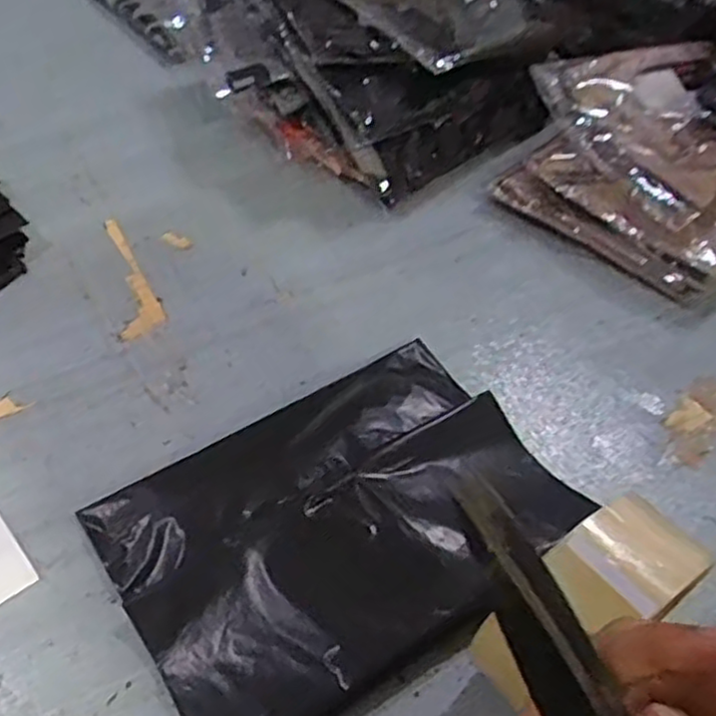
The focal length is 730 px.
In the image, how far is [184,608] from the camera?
40.9 centimetres

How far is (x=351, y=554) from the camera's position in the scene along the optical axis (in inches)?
16.72

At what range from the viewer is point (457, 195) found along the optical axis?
703 mm

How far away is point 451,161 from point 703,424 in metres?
0.330

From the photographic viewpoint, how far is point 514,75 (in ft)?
2.363

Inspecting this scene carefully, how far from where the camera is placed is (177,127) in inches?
30.96

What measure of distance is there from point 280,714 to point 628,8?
723mm

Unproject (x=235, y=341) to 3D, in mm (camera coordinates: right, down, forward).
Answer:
(-97, -12, 569)

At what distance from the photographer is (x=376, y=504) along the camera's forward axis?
0.445 m

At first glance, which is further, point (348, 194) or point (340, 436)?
point (348, 194)

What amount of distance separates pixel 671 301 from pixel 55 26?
803mm

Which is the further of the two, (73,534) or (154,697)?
(73,534)

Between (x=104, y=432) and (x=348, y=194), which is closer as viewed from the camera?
(x=104, y=432)

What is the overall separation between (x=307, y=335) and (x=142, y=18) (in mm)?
546

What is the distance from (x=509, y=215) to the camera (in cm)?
68.0

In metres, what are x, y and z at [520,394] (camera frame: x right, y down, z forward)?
(0.116, 0.028, 0.542)

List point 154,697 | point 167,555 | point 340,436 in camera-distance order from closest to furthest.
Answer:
1. point 154,697
2. point 167,555
3. point 340,436

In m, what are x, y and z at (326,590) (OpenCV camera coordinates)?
(-0.018, 0.135, 0.411)

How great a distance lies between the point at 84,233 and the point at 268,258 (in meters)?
0.169

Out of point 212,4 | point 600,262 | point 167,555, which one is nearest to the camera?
point 167,555

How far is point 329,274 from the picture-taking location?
624mm

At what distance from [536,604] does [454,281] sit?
453 millimetres

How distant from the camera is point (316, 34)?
649mm
